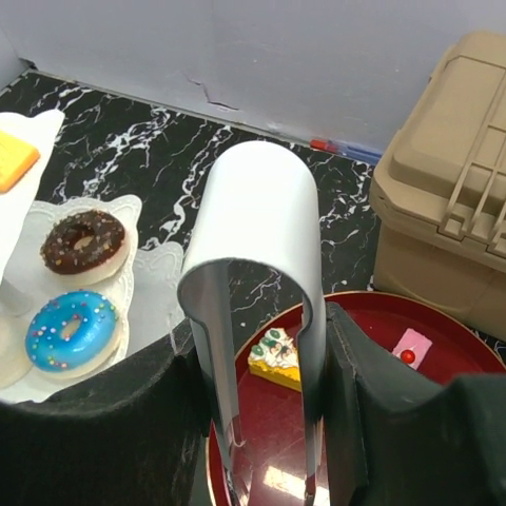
Input: True or false: from the camera, it is false that the yellow cake slice located at (x=271, y=355) is left of the blue donut located at (x=60, y=350)?
Output: true
Input: Which way should the wrist shift in the image, left or right, to go from hovering above the yellow cake slice located at (x=271, y=355) to hovering above the blue donut located at (x=60, y=350)?
Output: left
Input: To push the chocolate donut located at (x=85, y=237) away from the pink pastry located at (x=414, y=345), should I put my hand on the right or left side of the chocolate donut located at (x=85, y=237), as seen from the camera?
Output: right
Input: If a tracker's offset is estimated x minus true x (rightward positive), and it put the estimate on the pink pastry located at (x=414, y=345) when the truth was the chocolate donut located at (x=85, y=237), is the offset negative or positive?
Output: positive
